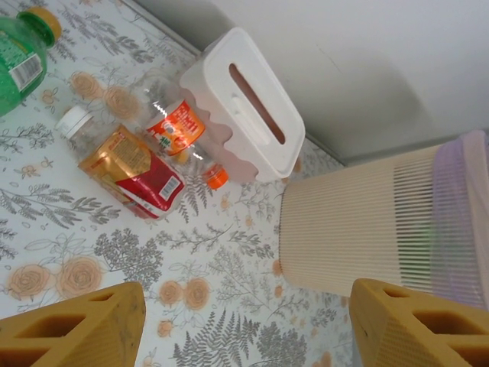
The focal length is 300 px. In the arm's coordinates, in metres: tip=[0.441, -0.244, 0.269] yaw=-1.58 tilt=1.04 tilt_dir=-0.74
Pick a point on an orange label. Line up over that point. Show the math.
Orange label: pixel (177, 131)
Going straight down, the gripper lands at: (31, 276)
Error right in the picture: about 0.106 m
Error up in the picture: about 0.151 m
Picture right, in the arm's axes = (cos(yaw), sin(yaw)) = (cos(-1.58), sin(-1.58)) = (-0.009, -1.000)
Picture up, in the arm's axes = (-sin(yaw), cos(yaw)) = (1.000, -0.009)
Move = error right * picture right + error up * picture up = 0.106 * (-0.009, -1.000) + 0.151 * (1.000, -0.009) = (0.150, -0.107) m
New position = tip + move = (0.441, -0.244) + (0.150, -0.107) = (0.591, -0.351) m
Distance to move = sqrt(0.150^2 + (-0.107)^2) = 0.184 m
Lined up to begin with (within 0.02 m)? 0.184 >= 0.02, so no
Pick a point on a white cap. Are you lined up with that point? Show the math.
White cap: pixel (77, 116)
Going straight down, the gripper lands at: (31, 276)
Error right in the picture: about 0.007 m
Error up in the picture: about 0.139 m
Picture right, in the arm's axes = (cos(yaw), sin(yaw)) = (cos(-1.58), sin(-1.58)) = (-0.009, -1.000)
Picture up, in the arm's axes = (-sin(yaw), cos(yaw)) = (1.000, -0.009)
Move = error right * picture right + error up * picture up = 0.007 * (-0.009, -1.000) + 0.139 * (1.000, -0.009) = (0.139, -0.008) m
New position = tip + move = (0.441, -0.244) + (0.139, -0.008) = (0.580, -0.252) m
Distance to move = sqrt(0.139^2 + (-0.008)^2) = 0.139 m
Lined up (within 0.02 m)? 0.139 >= 0.02, so no
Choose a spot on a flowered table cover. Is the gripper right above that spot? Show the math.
Flowered table cover: pixel (223, 306)
Going straight down, the gripper lands at: (31, 276)
Error right in the picture: about 0.235 m
Error up in the picture: about -0.049 m
Picture right, in the arm's axes = (cos(yaw), sin(yaw)) = (cos(-1.58), sin(-1.58)) = (-0.009, -1.000)
Picture up, in the arm's axes = (-sin(yaw), cos(yaw)) = (1.000, -0.009)
Move = error right * picture right + error up * picture up = 0.235 * (-0.009, -1.000) + (-0.049) * (1.000, -0.009) = (-0.051, -0.235) m
New position = tip + move = (0.441, -0.244) + (-0.051, -0.235) = (0.390, -0.479) m
Distance to move = sqrt((-0.051)^2 + (-0.235)^2) = 0.240 m
Lined up (within 0.02 m)? 0.240 >= 0.02, so no
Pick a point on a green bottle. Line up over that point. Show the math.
Green bottle: pixel (27, 34)
Going straight down, the gripper lands at: (31, 276)
Error right in the picture: about -0.041 m
Error up in the picture: about 0.194 m
Picture right, in the arm's axes = (cos(yaw), sin(yaw)) = (cos(-1.58), sin(-1.58)) = (-0.009, -1.000)
Picture up, in the arm's axes = (-sin(yaw), cos(yaw)) = (1.000, -0.009)
Move = error right * picture right + error up * picture up = -0.041 * (-0.009, -1.000) + 0.194 * (1.000, -0.009) = (0.194, 0.039) m
New position = tip + move = (0.441, -0.244) + (0.194, 0.039) = (0.635, -0.205) m
Distance to move = sqrt(0.194^2 + 0.039^2) = 0.198 m
Lined up to begin with (within 0.02 m)? 0.198 >= 0.02, so no
